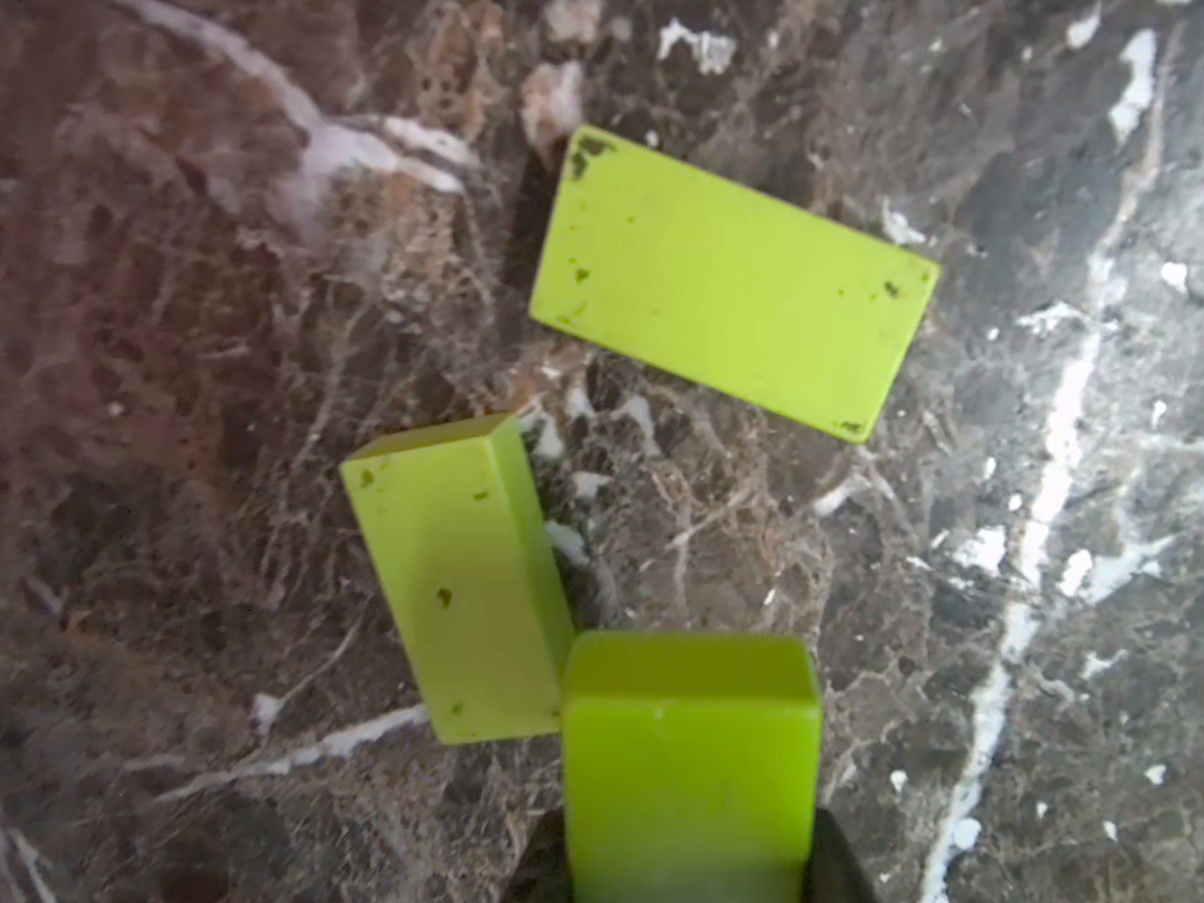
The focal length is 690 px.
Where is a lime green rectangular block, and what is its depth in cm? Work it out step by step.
Position in the image: (690, 714)
Edges: (569, 857), (806, 857)
Apparent size = 806 - 569 = 237 px
True size: about 2.7 cm
Distance from the camera = focal length * true size / apparent size = 690 * 2.7 / 237 = 7.9 cm
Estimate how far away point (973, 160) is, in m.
0.114
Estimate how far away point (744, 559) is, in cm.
14.1
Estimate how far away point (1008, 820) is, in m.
0.155
